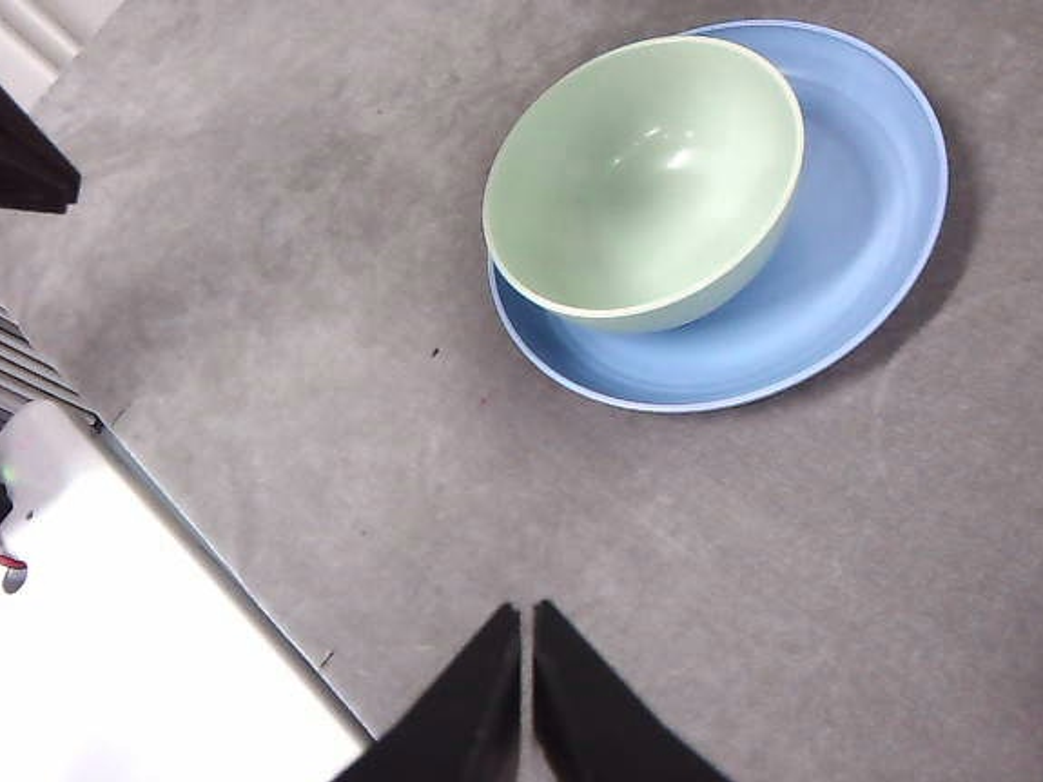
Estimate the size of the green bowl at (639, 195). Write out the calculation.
Physical span: about 13.5 cm
Edges: (594, 325), (690, 37)
Span in the image = sqrt((690 - 594)^2 + (325 - 37)^2) = 304 px
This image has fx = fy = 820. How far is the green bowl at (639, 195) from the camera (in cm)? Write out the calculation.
Distance from the camera = focal length * physical span / span in the image = 820 * 13.5 / 304 = 36.4 cm
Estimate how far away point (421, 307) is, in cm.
43.8
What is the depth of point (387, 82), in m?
0.516
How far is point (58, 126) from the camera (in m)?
0.649
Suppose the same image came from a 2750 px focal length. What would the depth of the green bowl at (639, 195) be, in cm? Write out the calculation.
Distance from the camera = focal length * physical span / span in the image = 2750 * 13.5 / 304 = 122.1 cm
